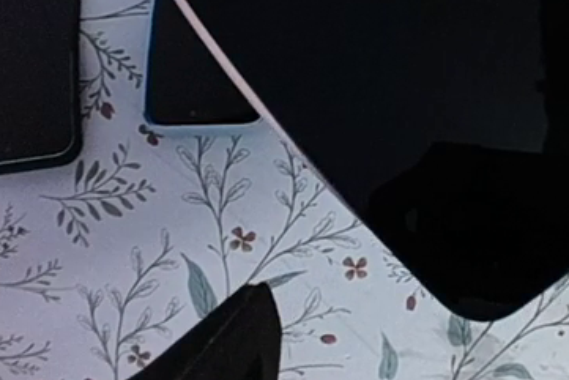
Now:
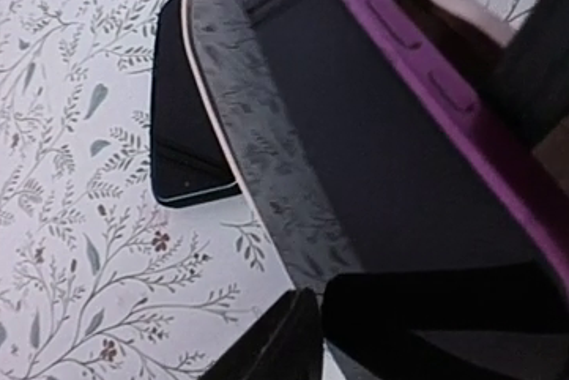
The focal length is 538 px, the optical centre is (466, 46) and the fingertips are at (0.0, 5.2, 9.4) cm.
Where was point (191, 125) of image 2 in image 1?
[18, 87]
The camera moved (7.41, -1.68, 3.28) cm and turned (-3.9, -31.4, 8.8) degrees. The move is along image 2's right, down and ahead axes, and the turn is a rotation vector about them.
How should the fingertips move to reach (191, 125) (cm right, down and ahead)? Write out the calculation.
Same point in image 1: (18, 87)
Lens distortion: too large to triangulate
Depth ≈ 29.5 cm
Right of the camera ≈ -16.7 cm
Down from the camera ≈ 4.8 cm
From the fingertips = (right, down, depth) - fingertips = (-16.7, 4.8, 29.5) - (0.0, 5.2, 9.4) = (-16.7, -0.4, 20.1) cm
Is that point where the fingertips would close? no
